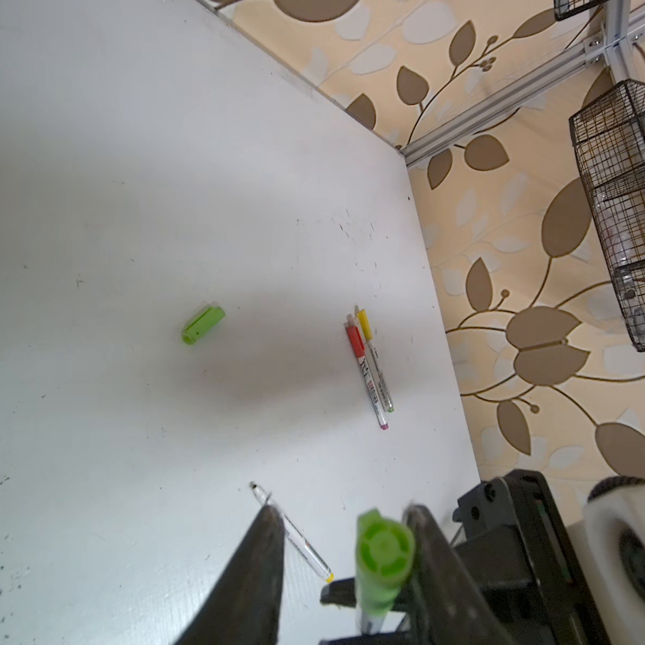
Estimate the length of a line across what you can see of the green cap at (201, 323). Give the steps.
Physical size ≈ 4.0 cm
Edge pixels: (183, 340), (220, 307)
Apparent size = √((220 − 183)² + (340 − 307)²) = 50 px
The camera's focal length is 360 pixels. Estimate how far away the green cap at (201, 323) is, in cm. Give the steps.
Depth = focal length × physical size / apparent size = 360 × 4.0 / 50 = 28.8 cm
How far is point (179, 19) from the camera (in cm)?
37.0
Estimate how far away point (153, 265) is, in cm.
28.5
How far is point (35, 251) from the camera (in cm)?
22.6
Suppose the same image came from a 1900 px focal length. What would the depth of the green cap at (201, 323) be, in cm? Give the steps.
Depth = focal length × physical size / apparent size = 1900 × 4.0 / 50 = 152.0 cm
